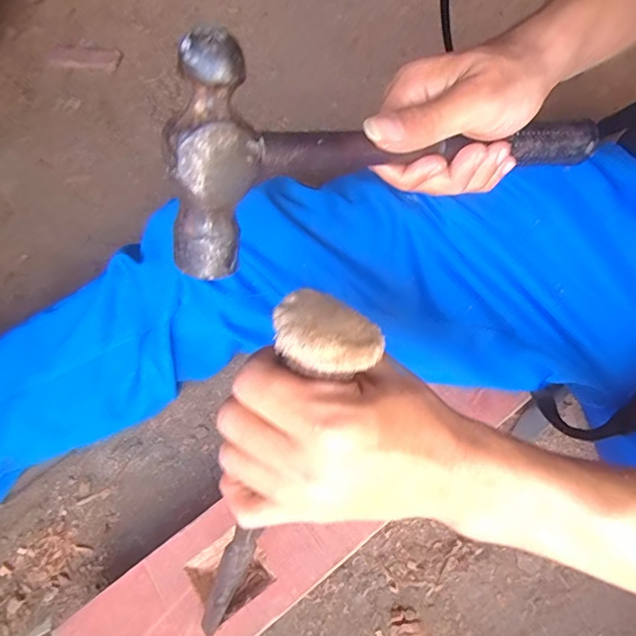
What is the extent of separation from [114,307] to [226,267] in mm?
188

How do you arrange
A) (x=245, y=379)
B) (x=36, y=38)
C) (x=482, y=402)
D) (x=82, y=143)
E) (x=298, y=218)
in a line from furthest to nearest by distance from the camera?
(x=36, y=38)
(x=82, y=143)
(x=482, y=402)
(x=298, y=218)
(x=245, y=379)

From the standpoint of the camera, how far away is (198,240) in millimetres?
208

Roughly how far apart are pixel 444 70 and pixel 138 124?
57.9cm

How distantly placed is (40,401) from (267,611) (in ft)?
0.760

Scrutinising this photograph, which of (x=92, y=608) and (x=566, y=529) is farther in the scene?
(x=92, y=608)

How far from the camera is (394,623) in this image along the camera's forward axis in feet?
1.235

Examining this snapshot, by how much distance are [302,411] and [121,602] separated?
0.916 ft

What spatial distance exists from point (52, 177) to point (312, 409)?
0.625 metres

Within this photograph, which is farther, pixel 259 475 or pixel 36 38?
pixel 36 38

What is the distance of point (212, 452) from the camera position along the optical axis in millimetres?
459

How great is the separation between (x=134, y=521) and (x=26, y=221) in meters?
0.411

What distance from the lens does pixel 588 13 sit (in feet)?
0.877

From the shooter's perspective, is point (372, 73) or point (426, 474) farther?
point (372, 73)

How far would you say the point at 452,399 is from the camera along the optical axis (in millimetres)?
410

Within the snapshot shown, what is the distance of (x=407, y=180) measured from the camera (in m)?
0.263

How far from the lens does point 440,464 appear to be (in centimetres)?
20.7

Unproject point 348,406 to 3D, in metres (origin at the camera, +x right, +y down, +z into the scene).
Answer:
(0.012, 0.036, 0.193)

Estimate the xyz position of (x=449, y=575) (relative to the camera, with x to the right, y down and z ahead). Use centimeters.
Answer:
(10.8, 21.1, 39.0)

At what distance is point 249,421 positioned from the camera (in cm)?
20.5

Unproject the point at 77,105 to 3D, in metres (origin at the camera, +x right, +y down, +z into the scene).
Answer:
(-0.361, -0.320, 0.716)

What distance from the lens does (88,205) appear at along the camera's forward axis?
0.626 metres

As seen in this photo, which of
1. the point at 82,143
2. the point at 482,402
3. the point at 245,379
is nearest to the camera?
the point at 245,379
